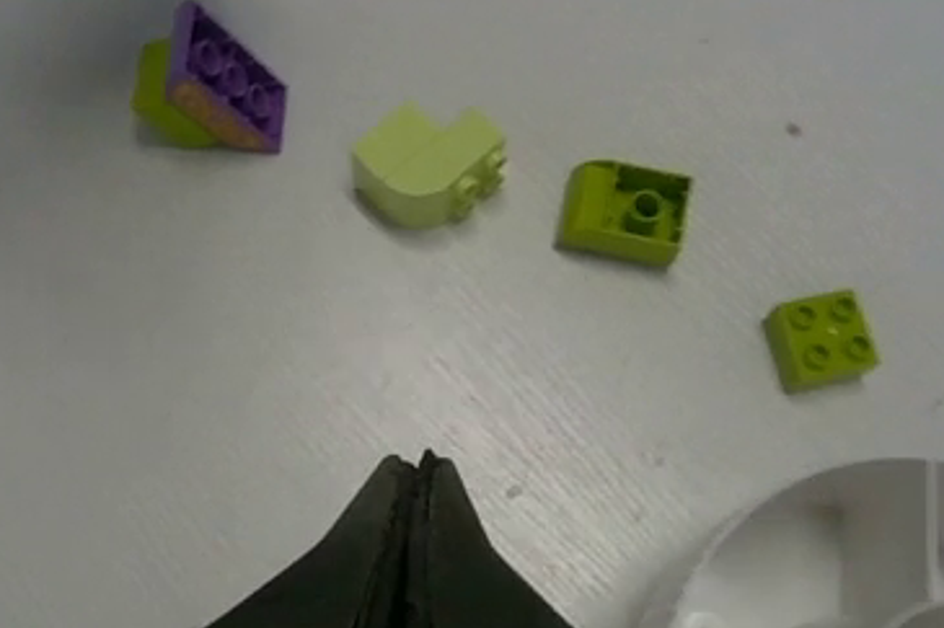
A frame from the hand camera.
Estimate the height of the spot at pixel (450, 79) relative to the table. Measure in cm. 0.0 centimeters
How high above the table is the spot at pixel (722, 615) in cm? 3.5 centimeters
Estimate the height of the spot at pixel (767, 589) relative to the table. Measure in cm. 3.4 centimeters
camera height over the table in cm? 37.5 centimeters
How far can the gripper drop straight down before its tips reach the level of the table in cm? 22.8 centimeters
